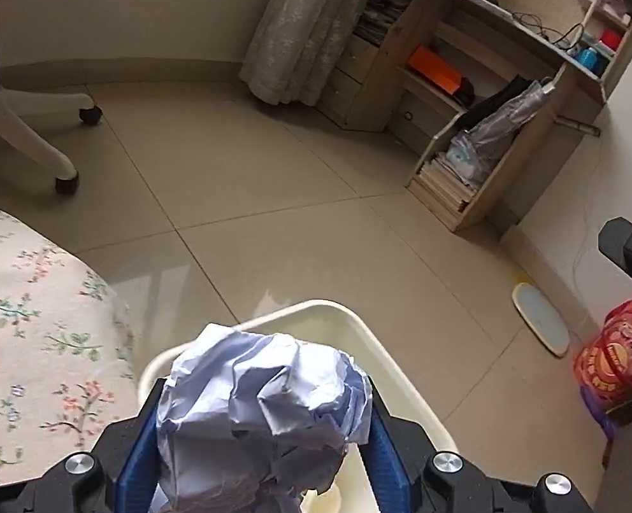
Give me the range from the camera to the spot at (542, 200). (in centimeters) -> Estimated at 126.2 cm.
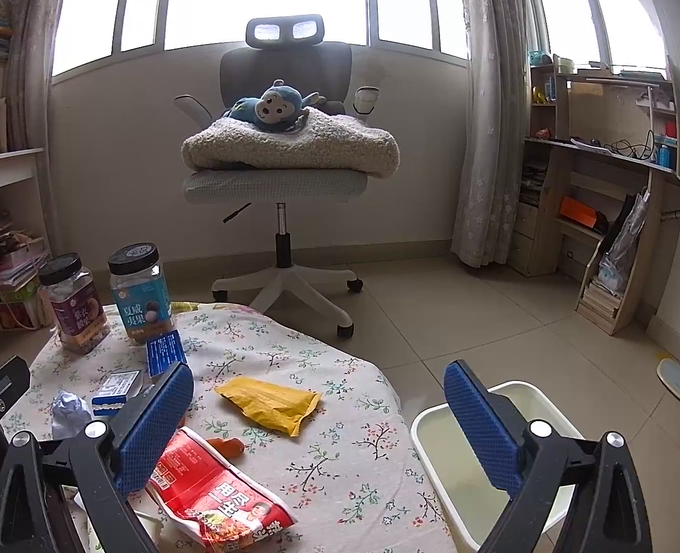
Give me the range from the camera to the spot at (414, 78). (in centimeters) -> Estimated at 124.7 cm.
